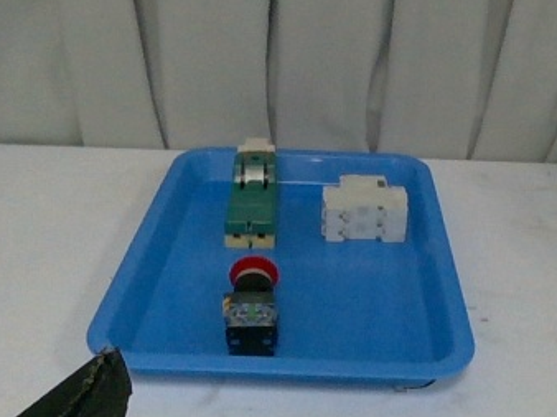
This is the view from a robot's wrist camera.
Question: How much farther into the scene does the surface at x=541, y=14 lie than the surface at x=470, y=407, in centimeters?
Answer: about 21.5 cm

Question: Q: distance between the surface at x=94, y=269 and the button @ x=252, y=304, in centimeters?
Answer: about 18.0 cm

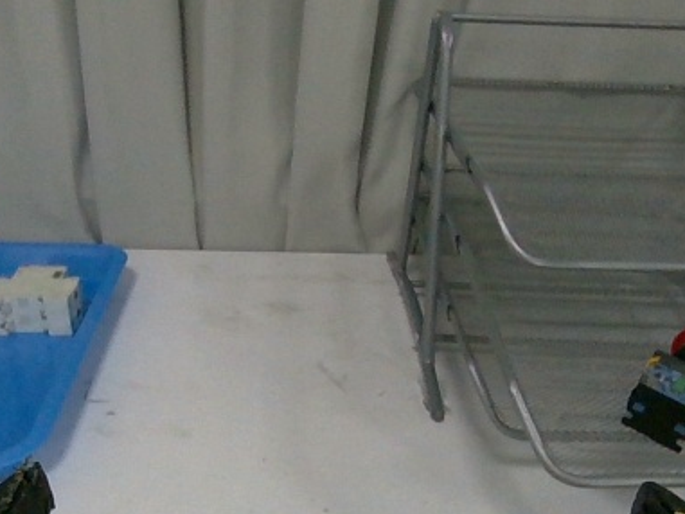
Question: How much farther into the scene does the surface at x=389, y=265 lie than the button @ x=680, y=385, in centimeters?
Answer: about 38.3 cm

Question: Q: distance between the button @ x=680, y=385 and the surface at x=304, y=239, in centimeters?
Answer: about 44.7 cm

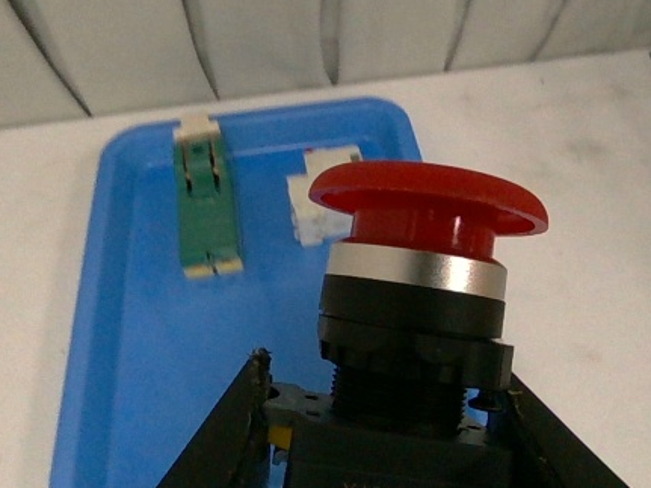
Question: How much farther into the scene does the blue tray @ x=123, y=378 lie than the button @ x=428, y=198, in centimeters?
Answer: about 33.3 cm

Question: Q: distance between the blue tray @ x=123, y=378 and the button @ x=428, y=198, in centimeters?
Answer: about 38.0 cm

